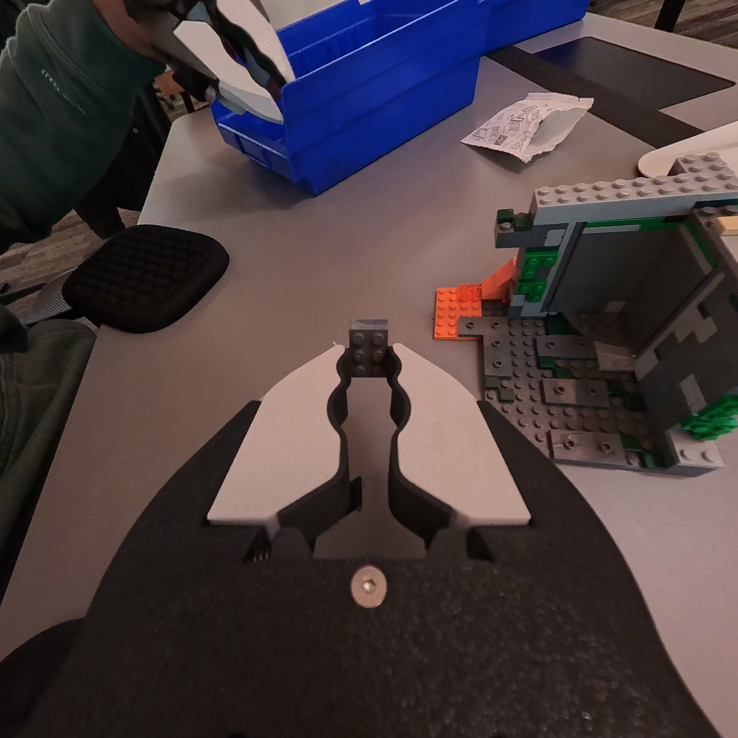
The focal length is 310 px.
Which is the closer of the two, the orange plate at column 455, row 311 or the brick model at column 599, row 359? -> The brick model.
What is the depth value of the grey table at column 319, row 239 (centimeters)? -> ~31.3 cm.
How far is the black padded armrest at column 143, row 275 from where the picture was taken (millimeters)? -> ~299 mm.
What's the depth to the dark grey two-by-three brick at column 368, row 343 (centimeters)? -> ~13.0 cm.
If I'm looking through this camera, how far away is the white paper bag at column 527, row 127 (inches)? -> ~12.2 in.
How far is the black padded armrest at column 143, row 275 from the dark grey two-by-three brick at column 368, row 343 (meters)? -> ~0.287 m.
